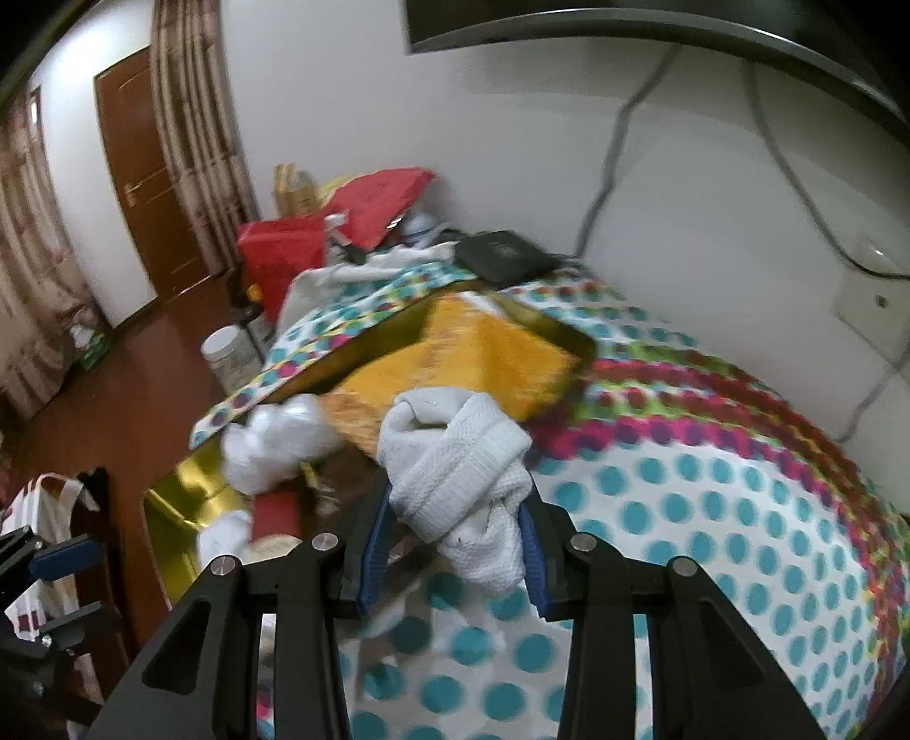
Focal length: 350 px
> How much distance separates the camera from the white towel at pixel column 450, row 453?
around 0.097 m
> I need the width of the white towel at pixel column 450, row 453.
around 0.040 m
